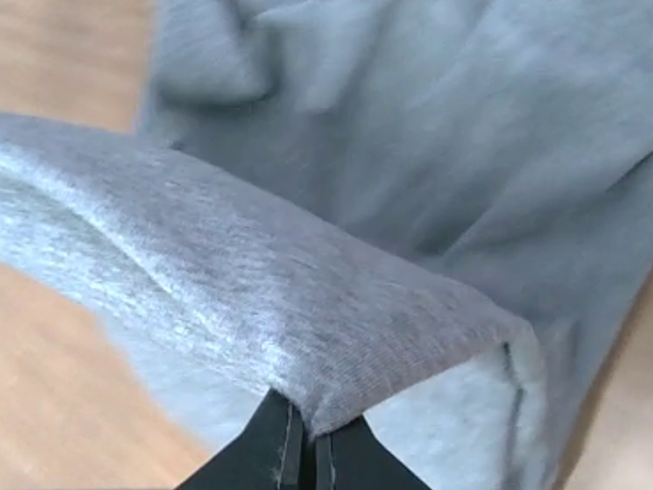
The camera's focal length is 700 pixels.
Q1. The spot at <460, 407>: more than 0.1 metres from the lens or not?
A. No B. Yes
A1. B. Yes

